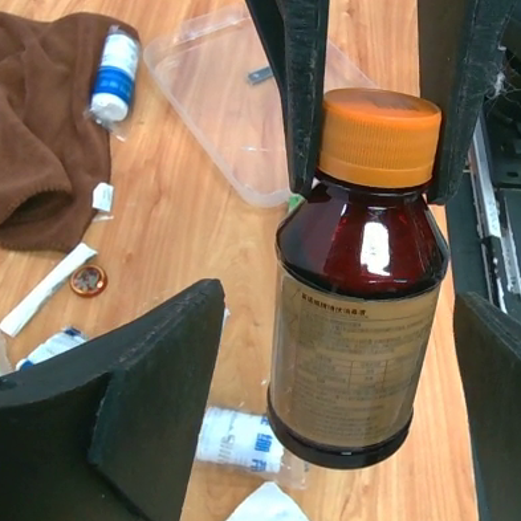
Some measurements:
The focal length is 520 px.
Input: Tell me if the brown bottle would slide into a 7 cm opening without touching the sides.
Output: yes
Input: real length of the brown bottle in centimeters?
Output: 9.9
Input: Which is closer to where the photo was taken from, the brown cloth or the brown bottle?
Output: brown bottle
Input: Judging from the image, how far is the brown cloth at (x=7, y=158) from the brown bottle at (x=361, y=248) in centimeters?
Output: 41.1
